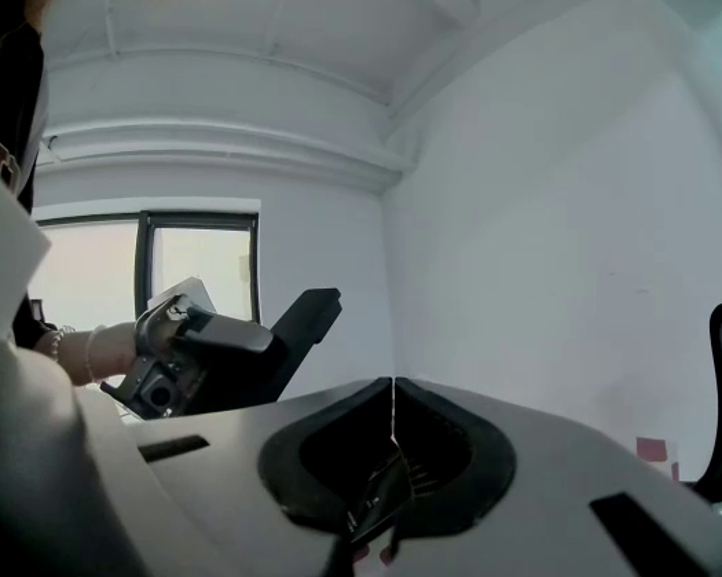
distance from camera to the spot at [385, 360] (feet)	6.0
the spot at [572, 250] vs the spot at [372, 318] farther	spot at [372, 318]
depth to the spot at [300, 157] (feet)	4.2
